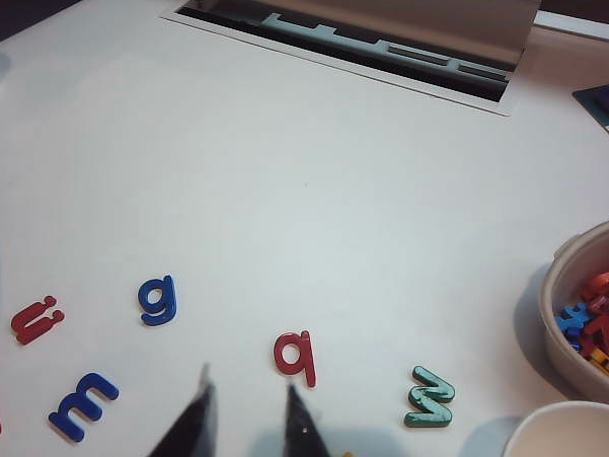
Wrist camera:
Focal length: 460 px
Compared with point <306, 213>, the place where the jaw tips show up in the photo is lower.
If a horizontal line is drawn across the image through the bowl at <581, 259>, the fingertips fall below it.
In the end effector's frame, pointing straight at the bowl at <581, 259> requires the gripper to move down.
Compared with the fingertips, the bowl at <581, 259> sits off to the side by 6.7 in right.
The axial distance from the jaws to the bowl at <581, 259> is 6.0 in.
